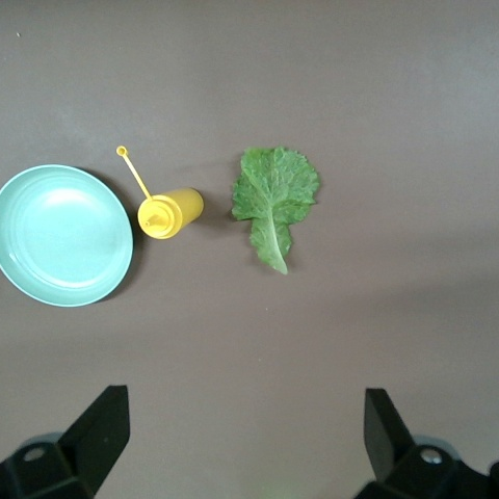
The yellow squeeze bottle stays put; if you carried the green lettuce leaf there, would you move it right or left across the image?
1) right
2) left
2)
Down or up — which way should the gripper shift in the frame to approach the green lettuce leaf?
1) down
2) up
2)
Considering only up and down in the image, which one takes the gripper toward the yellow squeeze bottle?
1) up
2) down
1)
